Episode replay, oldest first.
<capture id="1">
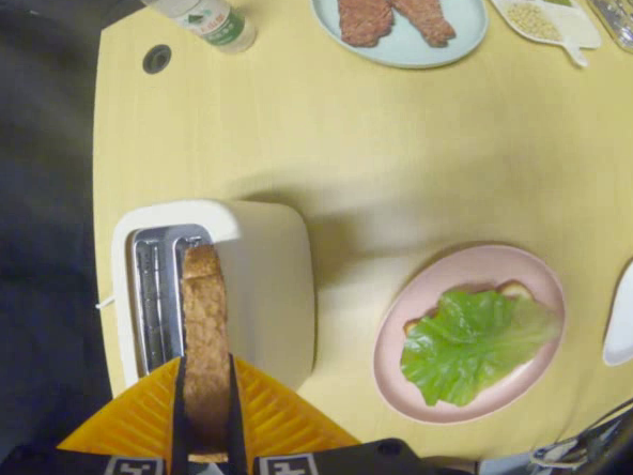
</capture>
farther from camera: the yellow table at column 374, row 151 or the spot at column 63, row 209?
The spot at column 63, row 209

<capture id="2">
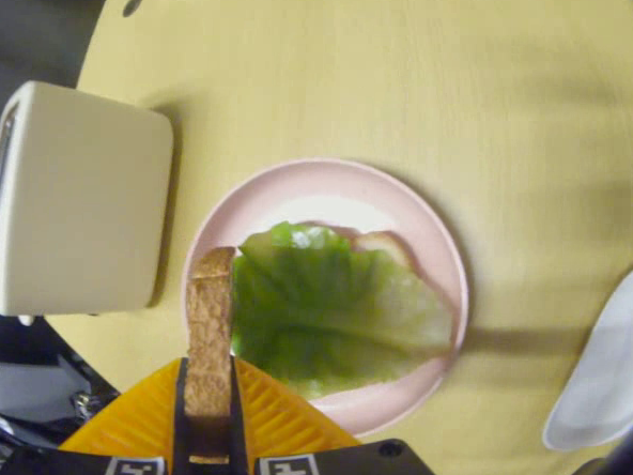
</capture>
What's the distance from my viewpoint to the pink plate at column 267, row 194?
About 0.249 m

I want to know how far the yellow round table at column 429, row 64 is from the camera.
About 0.211 m

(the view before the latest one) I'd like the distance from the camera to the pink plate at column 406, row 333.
About 0.329 m

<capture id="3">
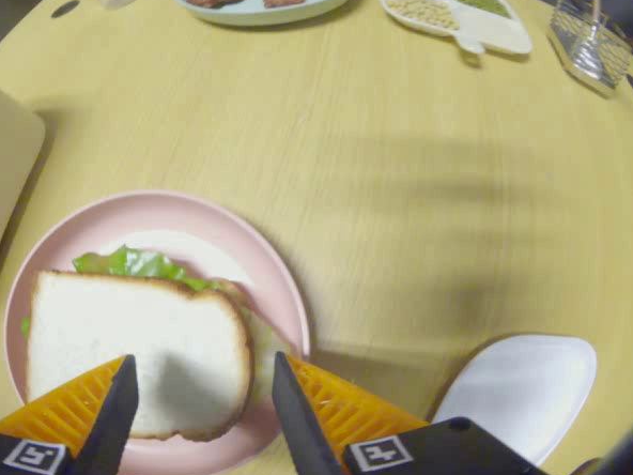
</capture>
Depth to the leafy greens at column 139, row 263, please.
About 0.189 m

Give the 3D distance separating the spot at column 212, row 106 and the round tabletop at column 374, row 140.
About 0.129 m

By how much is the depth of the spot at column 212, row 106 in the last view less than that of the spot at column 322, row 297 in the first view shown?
0.116 m

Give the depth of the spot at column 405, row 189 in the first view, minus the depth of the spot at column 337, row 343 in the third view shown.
0.143 m

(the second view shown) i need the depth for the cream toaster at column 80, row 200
About 0.232 m

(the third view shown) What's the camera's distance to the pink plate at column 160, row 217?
About 0.207 m

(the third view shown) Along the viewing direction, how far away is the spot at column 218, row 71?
About 0.263 m

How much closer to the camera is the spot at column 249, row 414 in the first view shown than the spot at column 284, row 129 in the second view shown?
0.165 m

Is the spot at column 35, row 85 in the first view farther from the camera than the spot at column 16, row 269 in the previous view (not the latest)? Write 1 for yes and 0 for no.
1

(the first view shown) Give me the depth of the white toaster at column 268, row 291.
About 0.241 m

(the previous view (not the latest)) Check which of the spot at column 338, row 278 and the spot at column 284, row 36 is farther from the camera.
The spot at column 284, row 36

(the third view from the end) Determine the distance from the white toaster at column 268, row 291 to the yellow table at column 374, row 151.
About 0.200 m

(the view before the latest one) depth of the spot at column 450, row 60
About 0.204 m

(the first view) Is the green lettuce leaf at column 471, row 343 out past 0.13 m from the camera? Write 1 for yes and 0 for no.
1

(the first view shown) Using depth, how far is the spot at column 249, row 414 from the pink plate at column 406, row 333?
About 0.258 m

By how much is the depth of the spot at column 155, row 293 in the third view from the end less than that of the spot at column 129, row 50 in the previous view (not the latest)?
0.141 m

